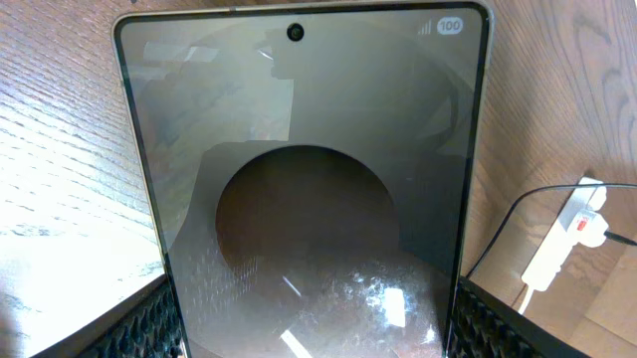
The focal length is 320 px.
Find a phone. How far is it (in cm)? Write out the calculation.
Location: (304, 103)
Opposite edges: (146, 183), (470, 178)
Span in pixels = sqrt((470 - 146)**2 + (183 - 178)**2) = 324 px
True span ~ 7.4 cm
Distance from the camera = focal length * true span / span in pixels = 320 * 7.4 / 324 = 7.3 cm
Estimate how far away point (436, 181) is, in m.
0.07
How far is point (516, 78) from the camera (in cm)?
36.7
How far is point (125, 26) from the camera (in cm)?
6.4
